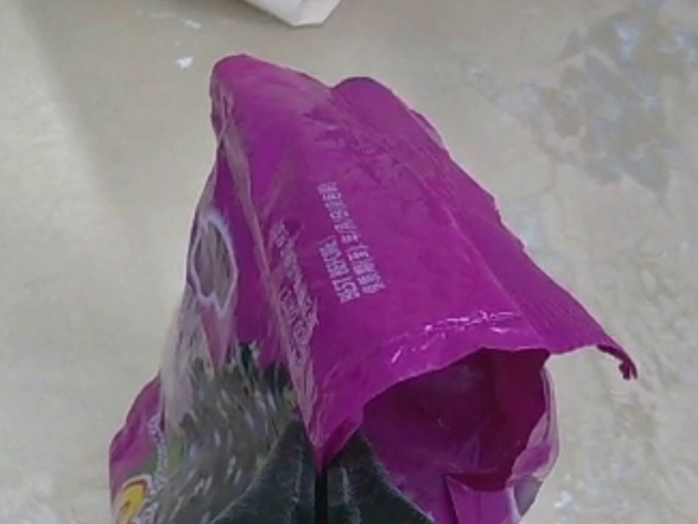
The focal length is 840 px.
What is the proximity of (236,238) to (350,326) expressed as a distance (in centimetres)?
6.3

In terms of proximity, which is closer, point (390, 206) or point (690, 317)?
point (390, 206)

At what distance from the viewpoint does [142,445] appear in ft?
0.765

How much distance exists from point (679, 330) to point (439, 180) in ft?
0.979

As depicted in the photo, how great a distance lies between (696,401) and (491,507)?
294mm

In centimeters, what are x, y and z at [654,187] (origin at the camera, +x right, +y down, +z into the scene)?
(15.6, -3.8, 43.8)

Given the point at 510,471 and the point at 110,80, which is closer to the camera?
the point at 510,471

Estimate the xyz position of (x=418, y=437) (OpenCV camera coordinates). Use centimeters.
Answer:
(1.2, 3.0, 14.1)

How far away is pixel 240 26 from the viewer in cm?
42.5

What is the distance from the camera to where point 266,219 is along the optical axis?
153 mm

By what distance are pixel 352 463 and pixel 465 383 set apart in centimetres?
3.2

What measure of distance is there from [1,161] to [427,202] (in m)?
0.289

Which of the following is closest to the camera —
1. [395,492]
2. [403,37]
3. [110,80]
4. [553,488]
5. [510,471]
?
[395,492]

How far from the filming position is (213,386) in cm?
18.2

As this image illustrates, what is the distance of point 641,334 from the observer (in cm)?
40.6

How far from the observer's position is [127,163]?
387 millimetres

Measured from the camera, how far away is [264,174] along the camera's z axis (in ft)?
0.530

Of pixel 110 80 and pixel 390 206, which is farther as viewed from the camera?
pixel 110 80

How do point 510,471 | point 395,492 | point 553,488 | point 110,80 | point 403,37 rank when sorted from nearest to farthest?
1. point 395,492
2. point 510,471
3. point 553,488
4. point 110,80
5. point 403,37

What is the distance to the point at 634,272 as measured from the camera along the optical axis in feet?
1.371

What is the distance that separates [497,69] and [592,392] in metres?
0.172

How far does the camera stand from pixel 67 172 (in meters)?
0.381

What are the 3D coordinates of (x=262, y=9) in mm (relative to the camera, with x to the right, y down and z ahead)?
(-43, -124, 430)
